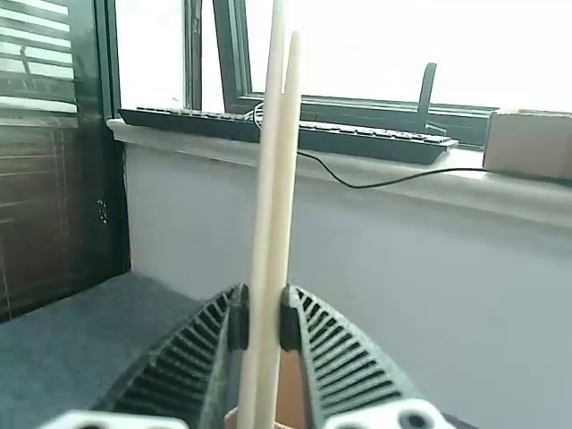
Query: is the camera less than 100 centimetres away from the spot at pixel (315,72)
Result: Yes.
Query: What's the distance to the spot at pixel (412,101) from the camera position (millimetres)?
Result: 657 millimetres.
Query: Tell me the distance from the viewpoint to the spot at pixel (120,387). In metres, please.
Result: 0.083 metres.
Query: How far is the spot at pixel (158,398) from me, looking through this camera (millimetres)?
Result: 82 millimetres.
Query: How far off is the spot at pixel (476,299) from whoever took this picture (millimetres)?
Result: 403 millimetres.
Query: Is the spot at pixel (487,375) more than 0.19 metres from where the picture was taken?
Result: Yes.
